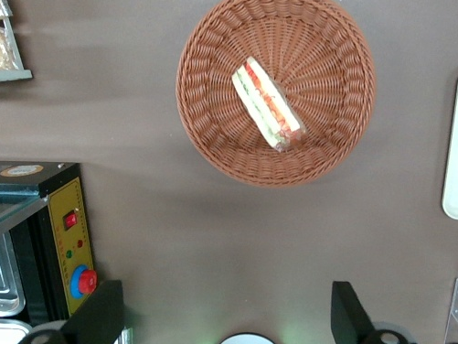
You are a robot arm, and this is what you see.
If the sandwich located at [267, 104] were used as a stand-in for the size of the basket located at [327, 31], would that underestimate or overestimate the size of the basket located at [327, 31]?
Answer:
underestimate
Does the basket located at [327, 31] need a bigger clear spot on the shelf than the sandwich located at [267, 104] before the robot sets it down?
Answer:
yes
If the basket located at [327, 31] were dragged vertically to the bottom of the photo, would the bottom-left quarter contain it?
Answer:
no
